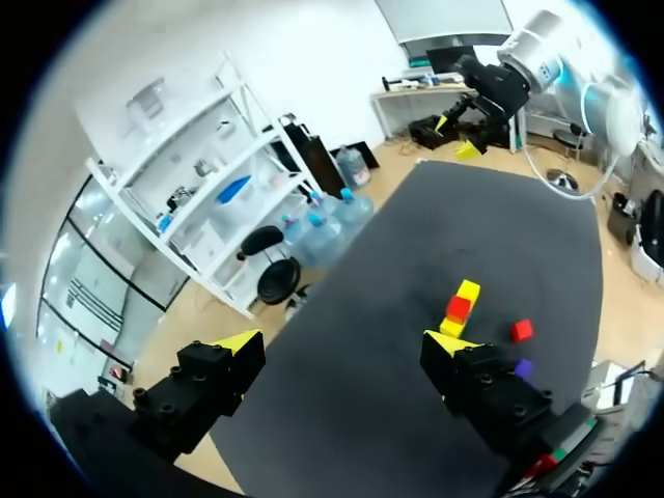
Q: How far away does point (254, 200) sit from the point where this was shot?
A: 138.0 centimetres
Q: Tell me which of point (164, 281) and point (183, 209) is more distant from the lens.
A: Point (164, 281)
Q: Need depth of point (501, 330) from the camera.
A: 30.6 centimetres
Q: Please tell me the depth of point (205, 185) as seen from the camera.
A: 113.6 centimetres
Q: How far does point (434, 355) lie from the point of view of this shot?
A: 9.1 centimetres
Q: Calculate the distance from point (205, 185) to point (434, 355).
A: 146.0 centimetres
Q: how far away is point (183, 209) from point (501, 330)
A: 152.2 centimetres
